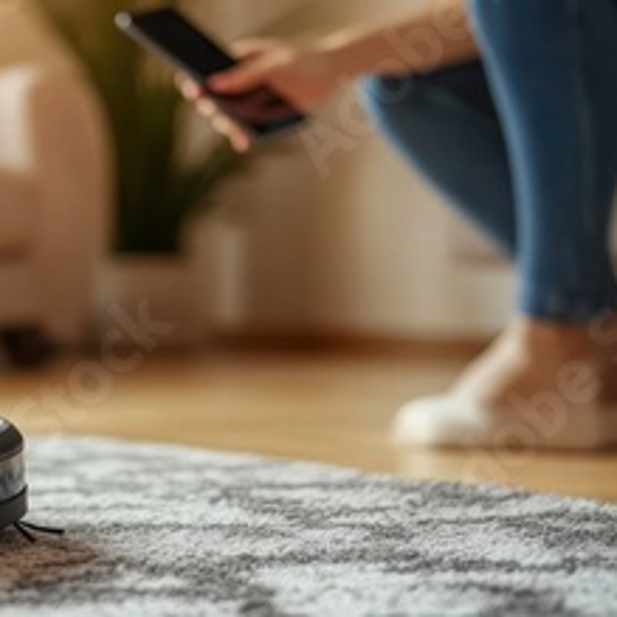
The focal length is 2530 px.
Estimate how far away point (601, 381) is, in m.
2.234
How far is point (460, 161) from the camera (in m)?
2.335
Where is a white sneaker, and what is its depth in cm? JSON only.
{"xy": [531, 424], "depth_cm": 218.7}
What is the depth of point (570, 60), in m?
2.126
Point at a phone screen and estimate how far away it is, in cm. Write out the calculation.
Location: (207, 66)
Opposite edges: (119, 15), (285, 128)
Span in the image = √((285 - 119)² + (128 - 15)²) = 201 px
Real span ≈ 17.3 cm
Distance = focal length × real span / span in the image = 2530 × 17.3 / 201 = 217.8 cm
